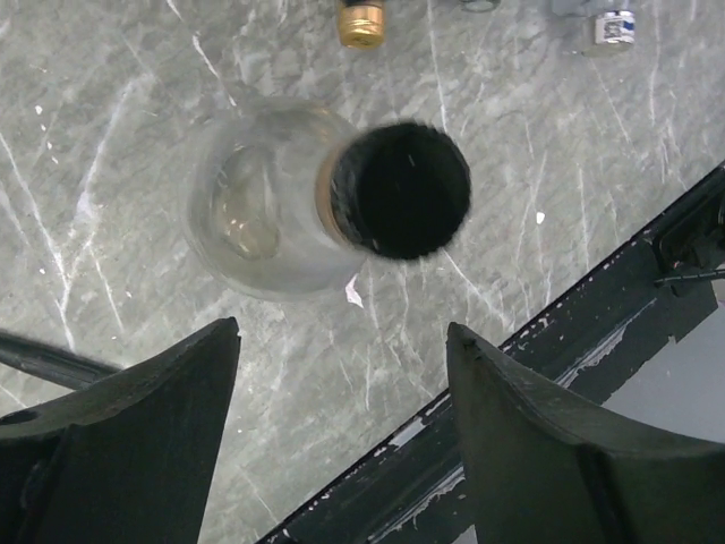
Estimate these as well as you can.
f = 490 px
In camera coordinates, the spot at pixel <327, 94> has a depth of 34.2 centimetres.
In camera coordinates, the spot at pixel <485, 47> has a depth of 38.0 centimetres.
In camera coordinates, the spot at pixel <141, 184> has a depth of 30.8 centimetres.
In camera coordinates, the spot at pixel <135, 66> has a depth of 29.9 centimetres.
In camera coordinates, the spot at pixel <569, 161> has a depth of 42.0 centimetres.
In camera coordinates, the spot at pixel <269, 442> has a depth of 35.8 centimetres.
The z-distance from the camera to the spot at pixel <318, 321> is 36.0 centimetres.
